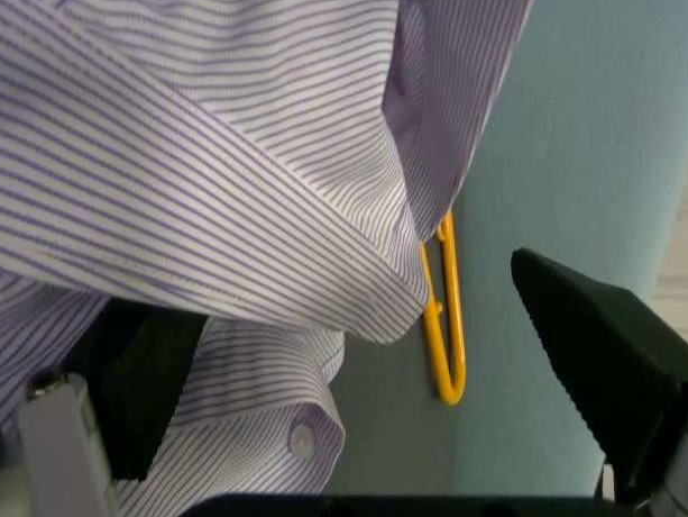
What's the depth of pixel column 449, row 338 in this frame (centimetres)? Roughly 32.5 cm.
What's the depth of pixel column 433, row 407 in this frame (centimetres)? Roughly 30.9 cm.
What's the depth of pixel column 681, row 36 in this frame (centimetres)? Roughly 32.9 cm.
What's the depth of pixel column 597, row 84 in this frame (centimetres)? Roughly 35.6 cm.
What's the depth of pixel column 657, row 137 in this frame (centimetres)? Roughly 32.4 cm.
What's the depth of pixel column 577, row 255 in this frame (centimetres)? Roughly 33.8 cm.
